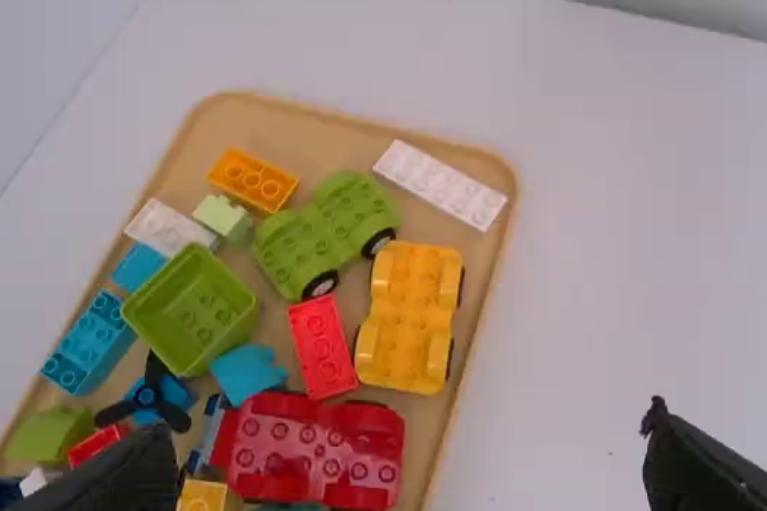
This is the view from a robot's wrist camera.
(1) Which way, left or right, should the white plate at (440, 187) be dragged across the image to reach the green bin-shaped block at (193, 311)?
Solution: Left
(2) To sit in the horizontal centre of the image, should the orange brick at (253, 181) move right or left?
Solution: Right
(3) On the screen, to get to the green bin-shaped block at (193, 311), which vertical direction does the white plate at (440, 187) need to take?
Solution: Down
